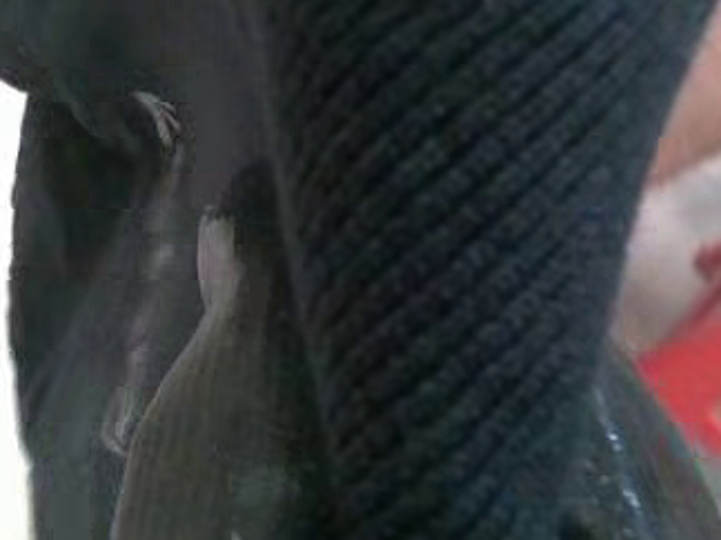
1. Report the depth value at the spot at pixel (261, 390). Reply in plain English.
The estimated depth of the spot at pixel (261, 390) from the camera is 0.062 metres.
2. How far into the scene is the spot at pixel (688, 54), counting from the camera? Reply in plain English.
The spot at pixel (688, 54) lies at roughly 0.060 metres from the camera.
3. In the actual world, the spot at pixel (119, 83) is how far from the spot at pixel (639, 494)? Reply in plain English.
The spot at pixel (639, 494) lies at a distance from the spot at pixel (119, 83) of about 0.137 metres.
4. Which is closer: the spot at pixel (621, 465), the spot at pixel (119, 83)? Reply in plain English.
Looking at the spot at pixel (621, 465) and the spot at pixel (119, 83), what sits nearer the lens is the spot at pixel (621, 465).
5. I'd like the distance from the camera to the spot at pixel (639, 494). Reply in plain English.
In this image, the depth of the spot at pixel (639, 494) is roughly 0.063 metres.
